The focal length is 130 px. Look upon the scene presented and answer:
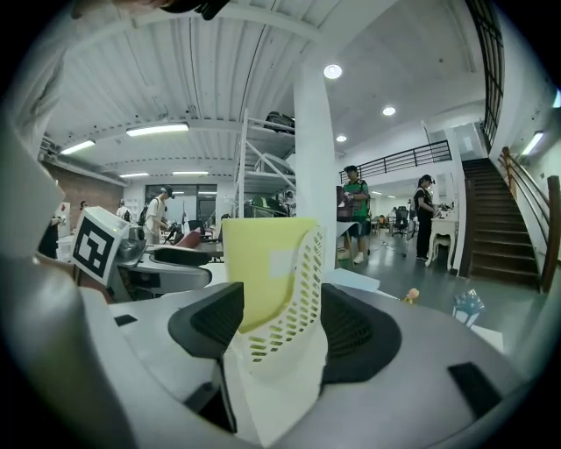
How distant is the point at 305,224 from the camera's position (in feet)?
0.982

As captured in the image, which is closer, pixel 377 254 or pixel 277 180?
pixel 277 180

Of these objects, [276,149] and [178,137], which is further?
[178,137]

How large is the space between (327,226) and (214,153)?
12.984 ft

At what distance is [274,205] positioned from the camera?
1.165 meters

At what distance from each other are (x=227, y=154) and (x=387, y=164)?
6574 millimetres

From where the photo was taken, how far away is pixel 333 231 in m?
0.988

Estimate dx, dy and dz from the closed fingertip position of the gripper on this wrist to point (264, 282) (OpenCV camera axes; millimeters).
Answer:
(-29, 74, 143)

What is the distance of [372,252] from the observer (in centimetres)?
262.2

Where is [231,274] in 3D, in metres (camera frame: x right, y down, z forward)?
(-0.095, 0.105, 0.229)

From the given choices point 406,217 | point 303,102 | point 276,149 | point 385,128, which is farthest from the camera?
point 385,128

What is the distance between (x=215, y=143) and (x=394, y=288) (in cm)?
445.0

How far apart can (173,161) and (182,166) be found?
1.199 feet

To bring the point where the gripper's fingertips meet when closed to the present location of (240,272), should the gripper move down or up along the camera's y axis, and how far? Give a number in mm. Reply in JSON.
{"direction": "down", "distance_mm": 46}

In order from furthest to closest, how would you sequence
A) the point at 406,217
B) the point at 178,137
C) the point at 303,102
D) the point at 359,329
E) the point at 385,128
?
1. the point at 385,128
2. the point at 406,217
3. the point at 178,137
4. the point at 303,102
5. the point at 359,329

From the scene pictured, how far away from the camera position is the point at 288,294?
0.273 m

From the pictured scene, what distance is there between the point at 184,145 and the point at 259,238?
406.4cm

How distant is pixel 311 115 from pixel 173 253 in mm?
1235

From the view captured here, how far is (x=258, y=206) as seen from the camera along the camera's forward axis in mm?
1076

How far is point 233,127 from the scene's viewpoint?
2.158 metres

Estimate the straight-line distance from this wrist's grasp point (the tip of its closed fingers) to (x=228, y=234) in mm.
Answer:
155

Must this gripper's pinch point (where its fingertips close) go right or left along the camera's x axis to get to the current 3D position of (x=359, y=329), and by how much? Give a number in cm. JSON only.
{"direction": "right", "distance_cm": 4.8}

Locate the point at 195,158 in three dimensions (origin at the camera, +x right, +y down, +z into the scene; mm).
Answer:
(-2819, -1966, 3626)

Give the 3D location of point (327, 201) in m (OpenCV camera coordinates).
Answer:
(0.338, -0.134, 0.964)

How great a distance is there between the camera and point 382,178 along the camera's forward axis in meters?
5.128

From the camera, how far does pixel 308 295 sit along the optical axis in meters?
0.300

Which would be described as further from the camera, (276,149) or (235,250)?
(276,149)
